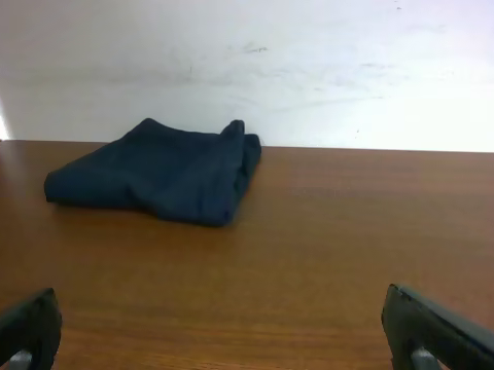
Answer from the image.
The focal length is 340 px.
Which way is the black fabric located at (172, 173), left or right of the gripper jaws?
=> Left
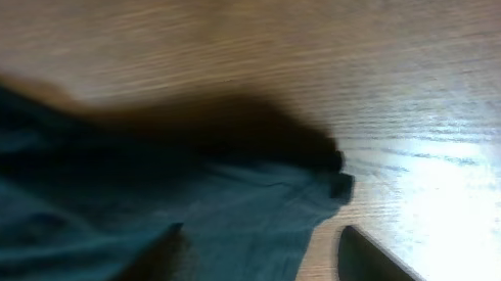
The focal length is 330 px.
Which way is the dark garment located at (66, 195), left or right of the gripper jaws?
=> Left
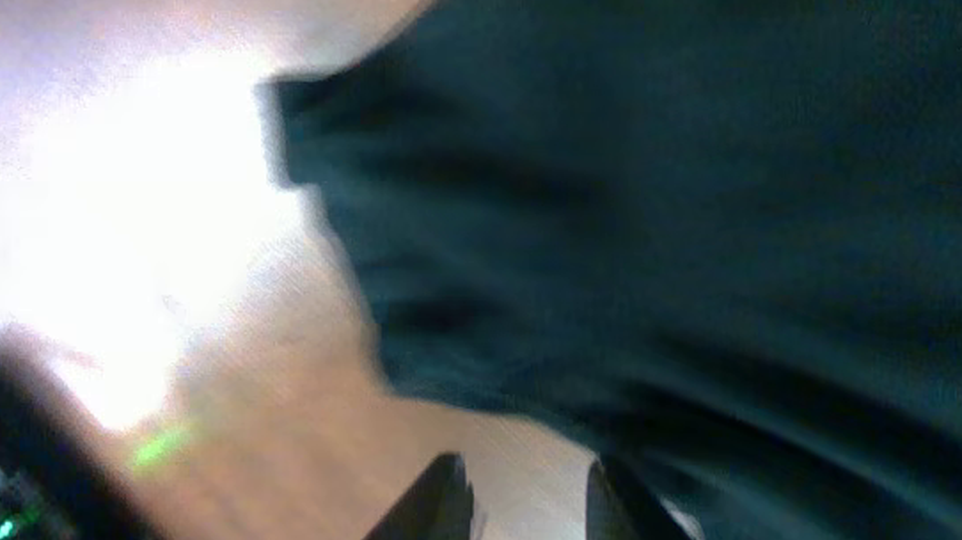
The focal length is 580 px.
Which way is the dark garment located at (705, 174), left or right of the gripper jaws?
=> Right
